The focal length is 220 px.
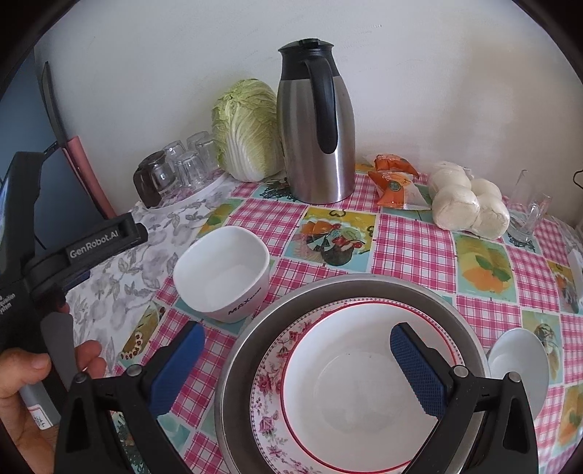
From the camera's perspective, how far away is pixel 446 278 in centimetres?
24.8

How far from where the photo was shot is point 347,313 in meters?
0.148

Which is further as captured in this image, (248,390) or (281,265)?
(281,265)

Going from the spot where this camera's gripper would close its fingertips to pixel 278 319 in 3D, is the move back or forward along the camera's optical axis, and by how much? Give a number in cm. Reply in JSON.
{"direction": "forward", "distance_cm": 5.8}

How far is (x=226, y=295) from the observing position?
27.8 cm

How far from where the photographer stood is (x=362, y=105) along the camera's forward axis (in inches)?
15.04

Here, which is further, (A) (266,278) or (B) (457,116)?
(B) (457,116)

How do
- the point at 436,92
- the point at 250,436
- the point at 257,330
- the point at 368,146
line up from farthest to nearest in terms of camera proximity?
the point at 368,146, the point at 436,92, the point at 257,330, the point at 250,436

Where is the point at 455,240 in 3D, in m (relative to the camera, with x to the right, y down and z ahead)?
(0.246, -0.025, 0.280)

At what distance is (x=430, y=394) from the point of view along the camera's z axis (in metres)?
0.063

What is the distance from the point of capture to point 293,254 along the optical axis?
30.9 cm

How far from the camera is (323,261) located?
0.966 feet

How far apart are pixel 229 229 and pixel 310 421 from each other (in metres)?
0.230

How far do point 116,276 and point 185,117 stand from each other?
0.489 m

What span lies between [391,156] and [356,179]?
0.086 metres

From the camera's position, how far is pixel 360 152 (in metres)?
0.470

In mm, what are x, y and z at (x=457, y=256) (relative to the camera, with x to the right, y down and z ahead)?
(234, -1, 262)

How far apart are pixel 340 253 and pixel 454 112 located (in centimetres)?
40.3

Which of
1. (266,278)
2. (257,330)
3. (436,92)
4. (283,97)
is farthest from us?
(436,92)

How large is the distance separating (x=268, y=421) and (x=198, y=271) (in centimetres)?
20.1

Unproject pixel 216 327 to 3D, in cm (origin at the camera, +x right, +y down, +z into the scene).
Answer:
(-9.7, 8.7, 25.3)

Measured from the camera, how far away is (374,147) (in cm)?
44.7

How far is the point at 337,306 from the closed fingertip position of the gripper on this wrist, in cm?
7.2

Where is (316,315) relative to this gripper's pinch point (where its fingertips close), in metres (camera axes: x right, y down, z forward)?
(0.017, 0.015, 0.060)

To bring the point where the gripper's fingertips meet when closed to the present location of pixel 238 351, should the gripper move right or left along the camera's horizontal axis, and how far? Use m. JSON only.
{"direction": "left", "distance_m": 0.048}

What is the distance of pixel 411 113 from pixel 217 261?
0.469 meters

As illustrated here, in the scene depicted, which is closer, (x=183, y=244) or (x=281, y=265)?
(x=281, y=265)
